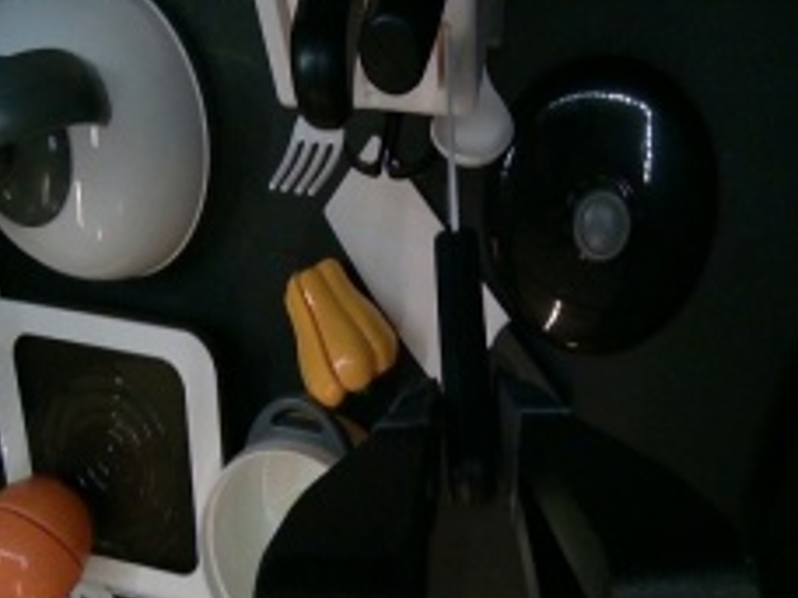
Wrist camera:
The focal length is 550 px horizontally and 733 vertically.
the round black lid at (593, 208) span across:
4 in
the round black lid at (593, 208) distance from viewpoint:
10 in
